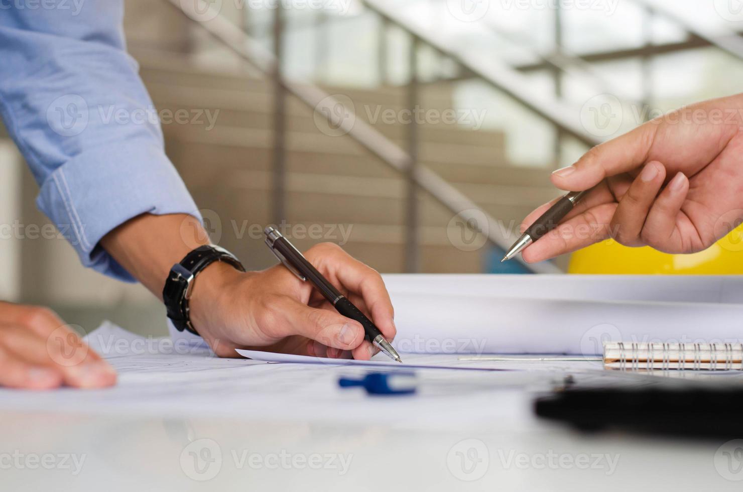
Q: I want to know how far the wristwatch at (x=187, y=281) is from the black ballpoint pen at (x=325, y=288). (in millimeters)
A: approx. 109mm
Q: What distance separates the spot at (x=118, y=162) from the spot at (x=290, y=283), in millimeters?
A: approx. 173mm
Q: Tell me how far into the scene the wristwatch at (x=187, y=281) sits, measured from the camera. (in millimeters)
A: approx. 772mm
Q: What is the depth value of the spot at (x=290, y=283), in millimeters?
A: approx. 758mm
